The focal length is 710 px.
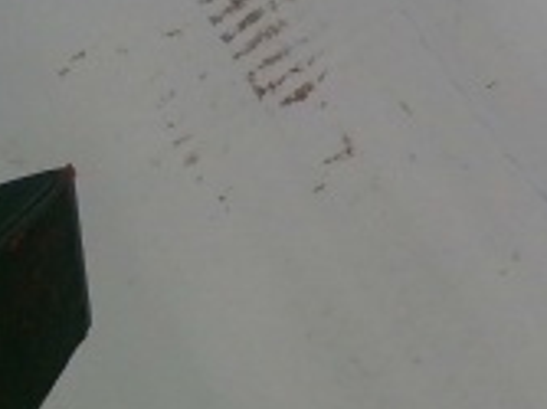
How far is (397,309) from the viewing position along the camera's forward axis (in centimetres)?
28.7

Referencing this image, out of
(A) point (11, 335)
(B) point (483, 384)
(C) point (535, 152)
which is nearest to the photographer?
(A) point (11, 335)

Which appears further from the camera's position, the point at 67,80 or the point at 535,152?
the point at 67,80

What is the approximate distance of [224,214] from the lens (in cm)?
30.8

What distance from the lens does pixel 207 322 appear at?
0.30m

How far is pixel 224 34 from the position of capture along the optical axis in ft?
1.08

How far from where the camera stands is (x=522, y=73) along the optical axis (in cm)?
30.5

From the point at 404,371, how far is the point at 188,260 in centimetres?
9.9

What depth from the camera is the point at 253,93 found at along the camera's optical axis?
12.63 inches

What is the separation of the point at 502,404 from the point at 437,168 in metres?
0.10

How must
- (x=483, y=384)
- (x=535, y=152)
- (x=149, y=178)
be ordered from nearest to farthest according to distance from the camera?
(x=483, y=384) → (x=535, y=152) → (x=149, y=178)

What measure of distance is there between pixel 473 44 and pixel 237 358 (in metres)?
0.17

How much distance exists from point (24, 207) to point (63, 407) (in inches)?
9.15

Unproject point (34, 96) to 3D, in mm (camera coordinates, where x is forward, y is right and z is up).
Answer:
(336, -108, 50)

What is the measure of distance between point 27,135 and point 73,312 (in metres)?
0.25

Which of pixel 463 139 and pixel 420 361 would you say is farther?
pixel 463 139

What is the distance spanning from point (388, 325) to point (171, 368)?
3.45 inches

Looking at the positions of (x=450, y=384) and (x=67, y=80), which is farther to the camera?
(x=67, y=80)

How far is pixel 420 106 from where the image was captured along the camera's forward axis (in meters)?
0.31

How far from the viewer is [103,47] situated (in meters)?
0.34

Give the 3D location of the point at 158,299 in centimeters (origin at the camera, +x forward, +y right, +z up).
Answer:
(30.2, -4.6, -3.8)

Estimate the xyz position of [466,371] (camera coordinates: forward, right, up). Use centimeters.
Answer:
(27.7, 7.6, -6.5)

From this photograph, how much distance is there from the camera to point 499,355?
0.28 metres
